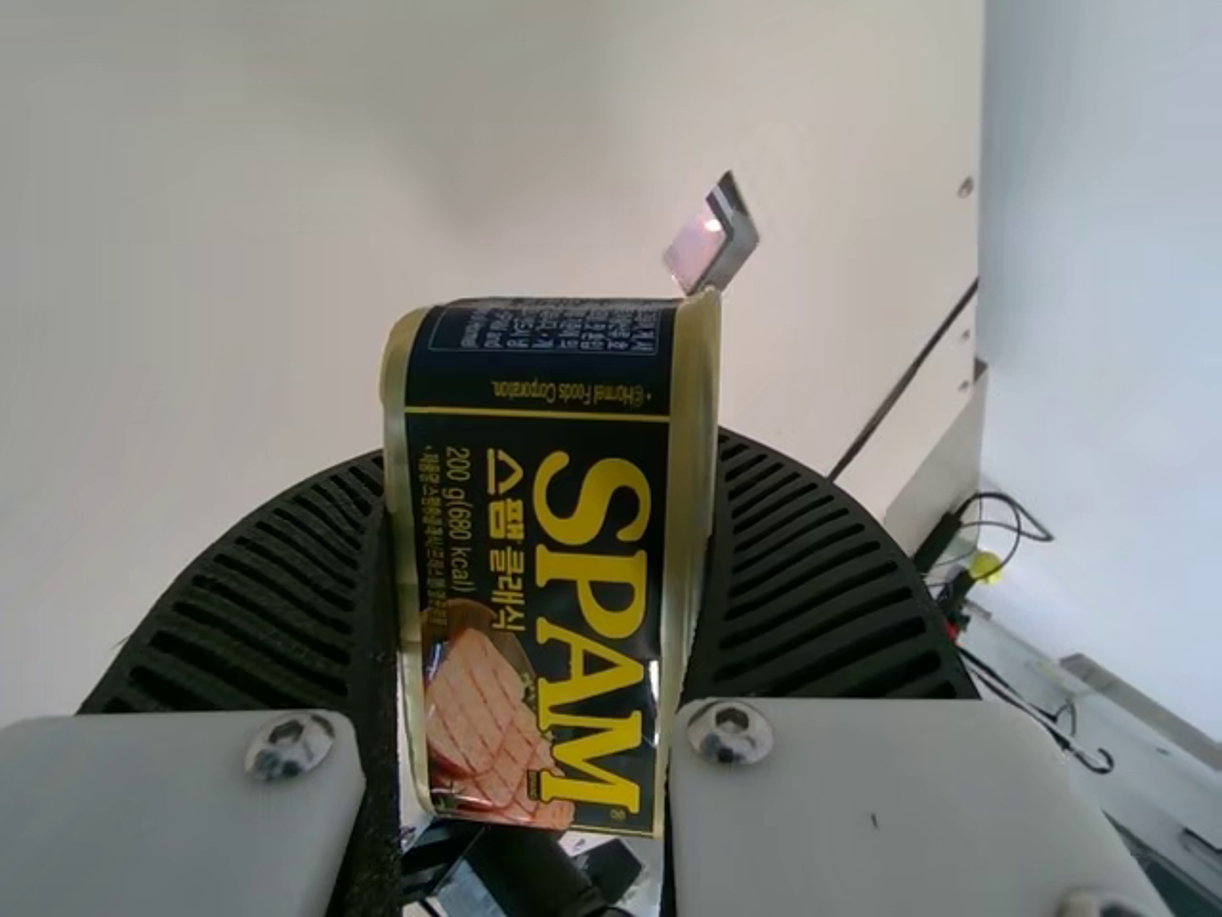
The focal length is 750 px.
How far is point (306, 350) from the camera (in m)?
0.239
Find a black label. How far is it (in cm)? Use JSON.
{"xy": [508, 436], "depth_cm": 10.4}
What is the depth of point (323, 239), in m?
0.222
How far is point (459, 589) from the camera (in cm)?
11.1
